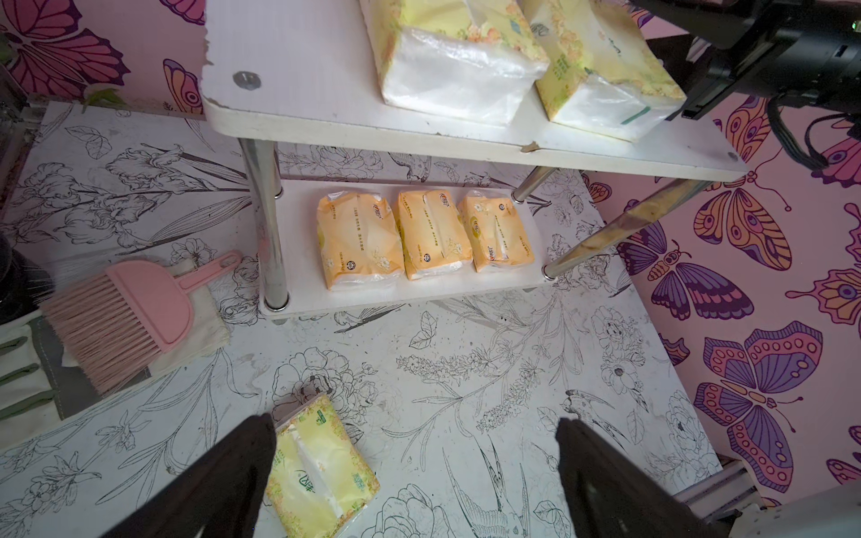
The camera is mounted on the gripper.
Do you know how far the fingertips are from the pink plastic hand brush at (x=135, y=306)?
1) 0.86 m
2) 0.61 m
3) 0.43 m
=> 3) 0.43 m
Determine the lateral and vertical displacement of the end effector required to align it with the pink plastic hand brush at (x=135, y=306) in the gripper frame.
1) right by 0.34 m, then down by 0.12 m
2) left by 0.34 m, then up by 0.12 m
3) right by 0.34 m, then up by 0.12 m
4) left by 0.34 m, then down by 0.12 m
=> 4) left by 0.34 m, then down by 0.12 m
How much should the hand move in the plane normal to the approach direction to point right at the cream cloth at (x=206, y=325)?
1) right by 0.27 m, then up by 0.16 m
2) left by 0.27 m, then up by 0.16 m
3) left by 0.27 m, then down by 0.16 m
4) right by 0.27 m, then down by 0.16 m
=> 3) left by 0.27 m, then down by 0.16 m
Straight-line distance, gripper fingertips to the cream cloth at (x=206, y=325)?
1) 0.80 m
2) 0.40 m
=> 2) 0.40 m
